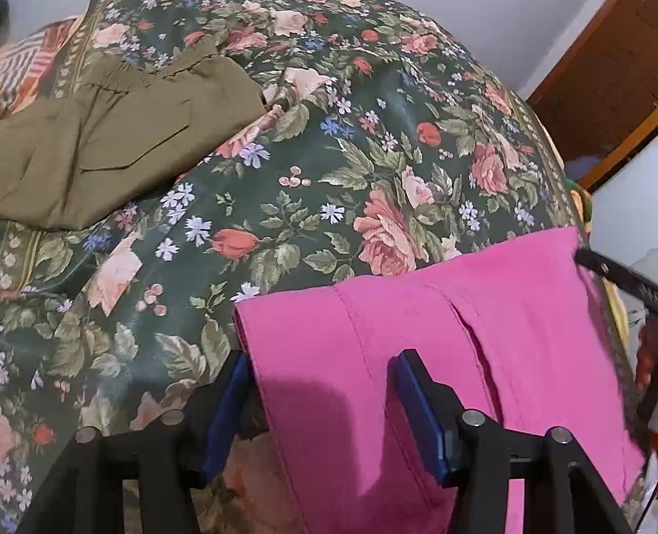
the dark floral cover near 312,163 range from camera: 19.2 centimeters.
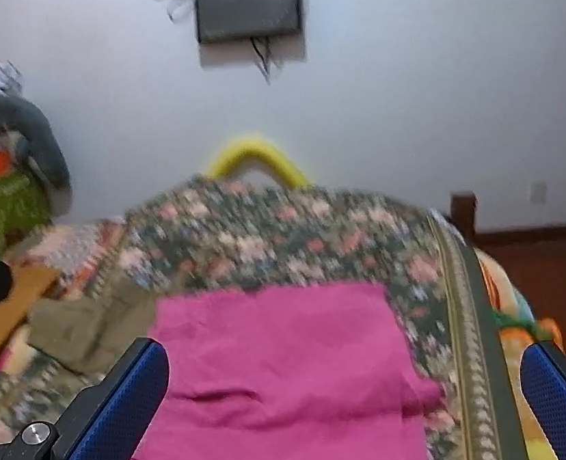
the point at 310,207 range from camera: 90.5 centimeters.
